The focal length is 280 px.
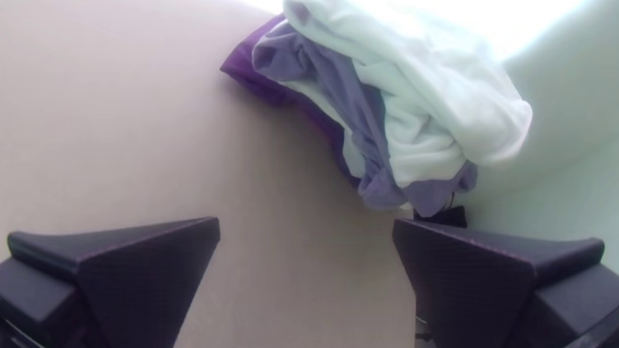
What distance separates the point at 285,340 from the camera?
0.239m

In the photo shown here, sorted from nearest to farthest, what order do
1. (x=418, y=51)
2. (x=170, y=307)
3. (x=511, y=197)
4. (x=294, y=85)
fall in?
(x=170, y=307), (x=418, y=51), (x=294, y=85), (x=511, y=197)

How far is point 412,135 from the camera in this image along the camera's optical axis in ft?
0.709

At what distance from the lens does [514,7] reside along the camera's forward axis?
0.451 metres

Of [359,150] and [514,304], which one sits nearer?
[514,304]

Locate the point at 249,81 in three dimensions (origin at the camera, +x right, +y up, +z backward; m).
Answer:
(-0.069, 0.105, -0.308)

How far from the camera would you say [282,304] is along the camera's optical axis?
0.253 m

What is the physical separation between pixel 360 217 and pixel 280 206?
0.335 ft

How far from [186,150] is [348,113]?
0.533ft

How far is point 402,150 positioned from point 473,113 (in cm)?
7.9

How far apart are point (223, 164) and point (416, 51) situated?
212 millimetres

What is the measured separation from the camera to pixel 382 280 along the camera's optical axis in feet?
1.039

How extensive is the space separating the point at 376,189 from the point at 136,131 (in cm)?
24.1

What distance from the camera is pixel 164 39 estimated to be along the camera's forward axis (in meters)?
0.294

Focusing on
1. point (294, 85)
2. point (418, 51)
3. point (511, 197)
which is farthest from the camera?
point (511, 197)

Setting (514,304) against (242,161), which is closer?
(514,304)

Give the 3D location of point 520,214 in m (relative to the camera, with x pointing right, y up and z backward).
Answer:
(1.166, -0.248, -1.238)

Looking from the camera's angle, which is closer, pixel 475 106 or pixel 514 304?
pixel 514 304

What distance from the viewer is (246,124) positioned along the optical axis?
0.310 meters

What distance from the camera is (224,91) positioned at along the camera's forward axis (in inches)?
12.24

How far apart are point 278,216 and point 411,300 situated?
0.678 feet

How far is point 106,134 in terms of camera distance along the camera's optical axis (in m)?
0.226

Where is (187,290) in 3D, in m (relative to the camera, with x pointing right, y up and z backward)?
(-0.040, -0.039, -0.082)
